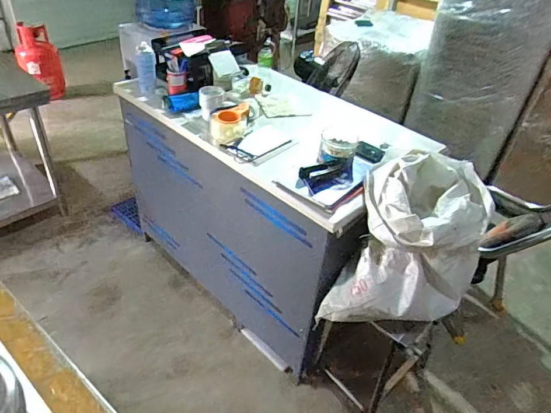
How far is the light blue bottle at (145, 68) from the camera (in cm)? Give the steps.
Edge pixels: (145, 41), (147, 95)
True size ≈ 20.7 cm
Size in the image = √((147 - 145)² + (95 - 41)²) = 54 px
Focal length ≈ 400 px
Depth = focal length × true size / size in the image = 400 × 20.7 / 54 = 153.3 cm
